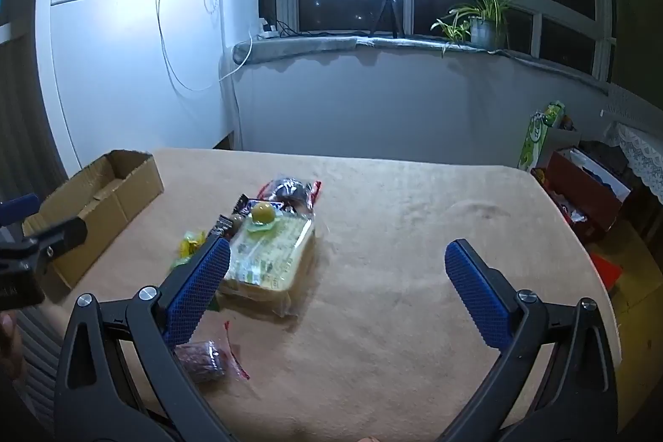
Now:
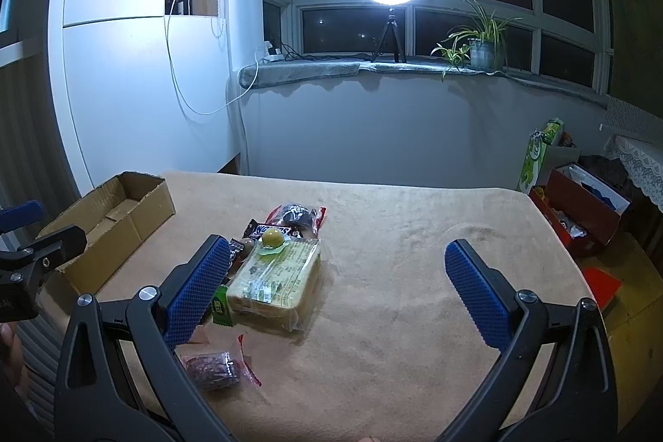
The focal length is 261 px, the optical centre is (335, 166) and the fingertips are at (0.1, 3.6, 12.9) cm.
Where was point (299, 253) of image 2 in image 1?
[292, 229]
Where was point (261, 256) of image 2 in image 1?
[250, 232]
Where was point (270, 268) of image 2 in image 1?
[260, 245]
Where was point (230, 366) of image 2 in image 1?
[215, 358]
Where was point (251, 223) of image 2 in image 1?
[241, 198]
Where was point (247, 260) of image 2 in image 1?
[236, 237]
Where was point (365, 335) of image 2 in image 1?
[364, 320]
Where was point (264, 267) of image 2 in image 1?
[253, 245]
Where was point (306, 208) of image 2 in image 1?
[300, 182]
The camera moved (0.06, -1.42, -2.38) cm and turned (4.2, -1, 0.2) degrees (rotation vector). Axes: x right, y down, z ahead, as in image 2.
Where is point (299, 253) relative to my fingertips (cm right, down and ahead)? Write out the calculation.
In image 1: (292, 229)
Lens distortion: small
With the camera's turn undone = (292, 229) rotated by (-4.2, 1, -0.2) degrees = (296, 250)
Shift in x = 296 - 299 = -3 px, too small to triangulate
Depth ≈ 27.1 cm
Right of the camera ≈ -3.9 cm
Down from the camera ≈ 9.5 cm
From the fingertips = (right, down, depth) - fingertips = (-3.9, 9.5, 27.1) - (0.1, 3.6, 12.9) = (-4.0, 5.9, 14.2) cm
Between the fingers? no
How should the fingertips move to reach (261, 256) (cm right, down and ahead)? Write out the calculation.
In image 1: (250, 232)
Lens distortion: small
With the camera's turn undone = (250, 232) rotated by (-4.2, 1, -0.2) degrees = (254, 253)
Shift in x = 254 - 261 = -7 px, too small to triangulate
Depth ≈ 27.2 cm
Right of the camera ≈ -8.3 cm
Down from the camera ≈ 10.1 cm
From the fingertips = (right, down, depth) - fingertips = (-8.3, 10.1, 27.2) - (0.1, 3.6, 12.9) = (-8.4, 6.5, 14.3) cm
Between the fingers? no
